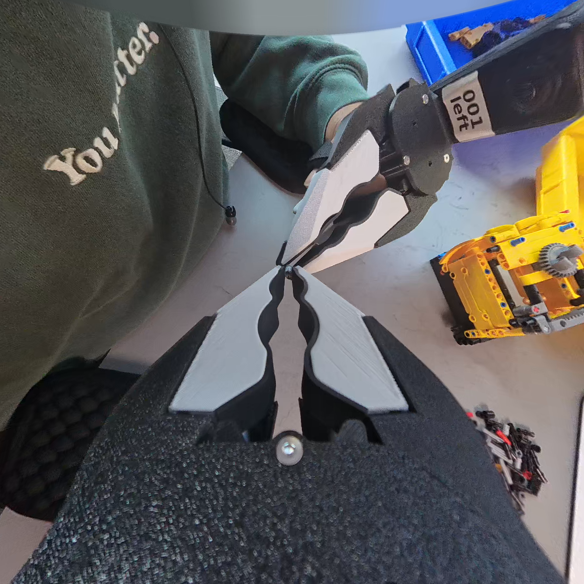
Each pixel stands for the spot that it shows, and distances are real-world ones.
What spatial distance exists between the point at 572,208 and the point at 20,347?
1.655ft

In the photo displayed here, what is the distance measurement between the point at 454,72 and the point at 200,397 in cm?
23.6

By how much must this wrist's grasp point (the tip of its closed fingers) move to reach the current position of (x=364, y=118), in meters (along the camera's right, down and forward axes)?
(0.045, -0.095, 0.001)

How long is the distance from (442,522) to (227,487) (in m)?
0.038

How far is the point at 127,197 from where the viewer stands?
16.3 cm

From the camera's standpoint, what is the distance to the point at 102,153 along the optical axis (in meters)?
0.139

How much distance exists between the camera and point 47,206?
12.6cm

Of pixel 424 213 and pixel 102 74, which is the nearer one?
pixel 102 74

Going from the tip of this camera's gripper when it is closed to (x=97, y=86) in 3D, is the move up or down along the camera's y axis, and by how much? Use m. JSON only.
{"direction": "up", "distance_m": 0.092}

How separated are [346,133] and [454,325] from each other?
0.247 m

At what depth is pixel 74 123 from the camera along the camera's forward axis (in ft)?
0.404

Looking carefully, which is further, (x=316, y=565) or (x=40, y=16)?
(x=40, y=16)

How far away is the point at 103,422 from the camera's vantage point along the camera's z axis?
22.7 centimetres

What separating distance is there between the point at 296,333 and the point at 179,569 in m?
0.238

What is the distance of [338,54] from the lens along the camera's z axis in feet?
0.764

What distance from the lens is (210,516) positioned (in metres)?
0.043

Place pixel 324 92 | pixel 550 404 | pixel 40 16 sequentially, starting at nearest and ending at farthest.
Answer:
pixel 40 16 < pixel 324 92 < pixel 550 404

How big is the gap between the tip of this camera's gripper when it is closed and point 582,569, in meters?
0.403

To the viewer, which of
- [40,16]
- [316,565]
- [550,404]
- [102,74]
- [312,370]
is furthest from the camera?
[550,404]

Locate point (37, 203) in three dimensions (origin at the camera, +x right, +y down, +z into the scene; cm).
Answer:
(-12.7, -4.4, 12.3)

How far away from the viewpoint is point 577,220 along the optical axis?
261mm

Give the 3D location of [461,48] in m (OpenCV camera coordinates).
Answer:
(0.260, -0.372, 0.375)

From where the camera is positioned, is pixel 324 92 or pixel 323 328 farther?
pixel 324 92

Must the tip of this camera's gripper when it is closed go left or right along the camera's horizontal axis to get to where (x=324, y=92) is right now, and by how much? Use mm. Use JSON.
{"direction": "right", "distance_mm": 30}

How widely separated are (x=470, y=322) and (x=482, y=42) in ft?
1.387

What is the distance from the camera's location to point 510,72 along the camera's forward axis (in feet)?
0.415

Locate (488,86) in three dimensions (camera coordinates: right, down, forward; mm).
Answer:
(112, -117, 139)
